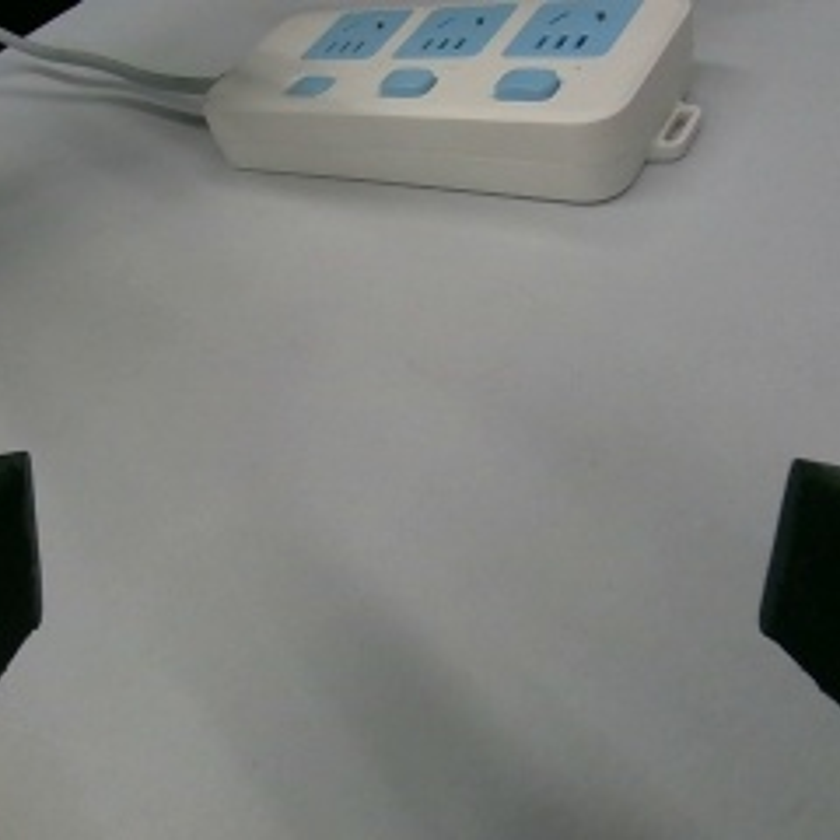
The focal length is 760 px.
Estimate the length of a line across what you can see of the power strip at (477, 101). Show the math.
Real size ≈ 16.4 cm
Endpoints: (208, 101), (680, 101)
Size in pixels = 680 - 208 = 472 px
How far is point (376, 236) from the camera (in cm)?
25.1
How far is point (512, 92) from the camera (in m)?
0.222
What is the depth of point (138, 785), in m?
0.161
